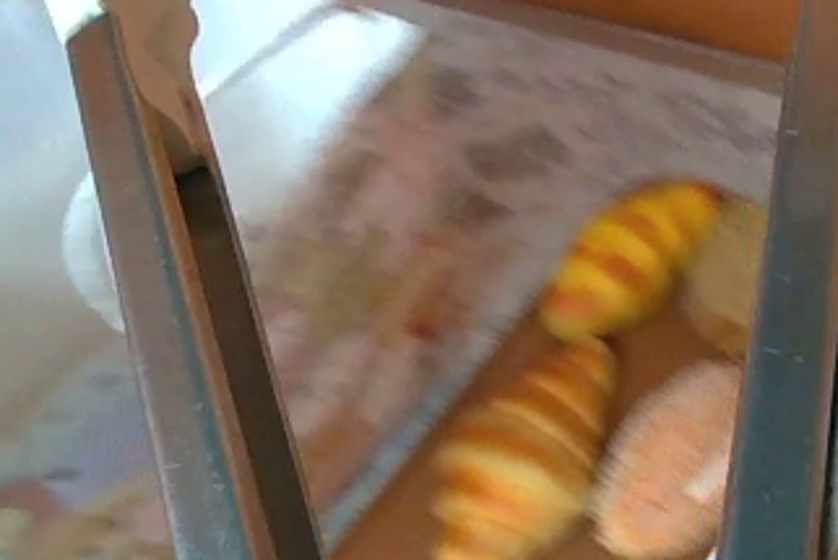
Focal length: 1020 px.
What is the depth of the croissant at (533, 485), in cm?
49.3
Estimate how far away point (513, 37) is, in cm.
73.6
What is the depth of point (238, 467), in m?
0.09
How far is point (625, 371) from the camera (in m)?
0.54
